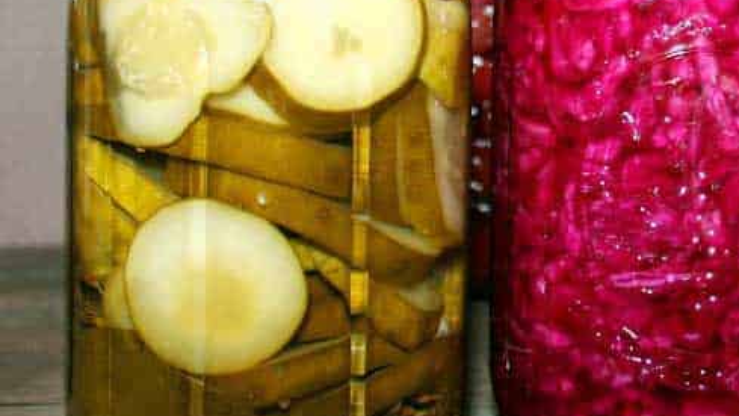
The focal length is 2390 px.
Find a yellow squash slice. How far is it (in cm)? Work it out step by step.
Location: (213, 288)
Opposite edges: (133, 241), (292, 333)
Apparent size = sqrt((292 - 133)^2 + (333 - 241)^2) = 184 px
Real size ≈ 4.1 cm
Depth = focal length * real size / apparent size = 2390 * 4.1 / 184 = 53.3 cm
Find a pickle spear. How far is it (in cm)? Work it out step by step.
Location: (319, 220)
Opposite edges: (168, 165), (434, 262)
Apparent size = sqrt((434 - 168)^2 + (262 - 165)^2) = 283 px
Real size ≈ 6.4 cm
Depth = focal length * real size / apparent size = 2390 * 6.4 / 283 = 54.0 cm
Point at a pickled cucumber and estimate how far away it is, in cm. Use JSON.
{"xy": [342, 29], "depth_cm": 53.3}
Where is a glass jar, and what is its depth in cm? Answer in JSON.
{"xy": [268, 141], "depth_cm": 53.6}
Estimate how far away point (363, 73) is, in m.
0.538
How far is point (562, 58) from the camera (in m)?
0.568
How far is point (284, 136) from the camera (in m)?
0.537
